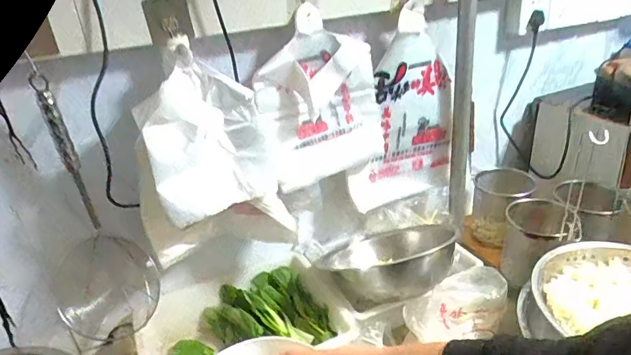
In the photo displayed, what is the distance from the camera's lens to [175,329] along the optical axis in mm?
908

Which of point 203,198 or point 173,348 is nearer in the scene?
point 203,198

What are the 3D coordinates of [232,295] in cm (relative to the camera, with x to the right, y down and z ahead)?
(-16.9, 24.1, 91.0)

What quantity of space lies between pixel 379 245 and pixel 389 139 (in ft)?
0.835

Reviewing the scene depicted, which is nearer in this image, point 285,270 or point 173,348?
point 173,348

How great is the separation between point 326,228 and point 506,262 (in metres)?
0.440

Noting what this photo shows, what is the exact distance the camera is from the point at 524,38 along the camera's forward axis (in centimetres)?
96.4

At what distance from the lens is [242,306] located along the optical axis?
898 millimetres

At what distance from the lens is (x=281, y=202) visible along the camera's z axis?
0.792 m

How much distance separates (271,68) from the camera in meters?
0.744

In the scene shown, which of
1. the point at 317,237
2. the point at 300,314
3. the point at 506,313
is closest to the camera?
the point at 506,313

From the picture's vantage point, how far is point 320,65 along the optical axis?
0.763 m

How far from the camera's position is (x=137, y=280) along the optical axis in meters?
0.803

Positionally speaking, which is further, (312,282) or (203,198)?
(312,282)

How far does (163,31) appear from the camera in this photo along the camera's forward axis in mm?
656

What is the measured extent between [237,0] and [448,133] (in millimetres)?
542

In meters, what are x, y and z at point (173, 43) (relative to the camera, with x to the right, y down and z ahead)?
(-0.209, -0.197, 0.657)

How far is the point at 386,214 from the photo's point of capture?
97.7cm

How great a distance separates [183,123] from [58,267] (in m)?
0.367

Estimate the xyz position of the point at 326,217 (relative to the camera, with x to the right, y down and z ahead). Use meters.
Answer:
(0.024, 0.090, 1.005)

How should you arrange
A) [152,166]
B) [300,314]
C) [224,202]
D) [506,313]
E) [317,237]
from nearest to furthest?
[152,166]
[224,202]
[506,313]
[300,314]
[317,237]

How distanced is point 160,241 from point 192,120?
0.233 meters

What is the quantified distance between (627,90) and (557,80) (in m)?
0.178
